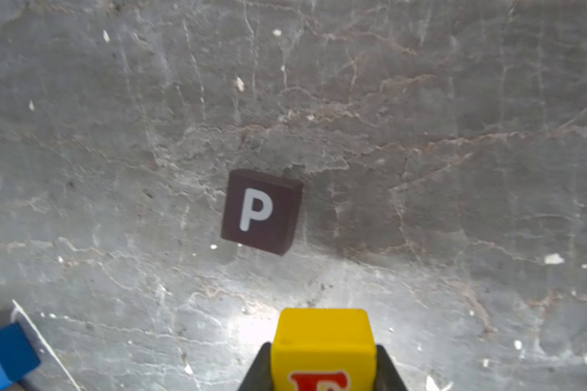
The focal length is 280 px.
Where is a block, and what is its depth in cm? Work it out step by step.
Location: (324, 347)
Edge pixels: (272, 373), (375, 375)
Apparent size = sqrt((375 - 272)^2 + (375 - 373)^2) = 103 px
Real size ≈ 2.8 cm
Distance from the camera = focal length * real size / apparent size = 280 * 2.8 / 103 = 7.6 cm
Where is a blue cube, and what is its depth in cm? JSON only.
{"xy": [1, 348], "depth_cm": 15.9}
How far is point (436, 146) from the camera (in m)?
0.118
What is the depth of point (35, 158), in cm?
15.1
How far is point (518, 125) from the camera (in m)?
0.112
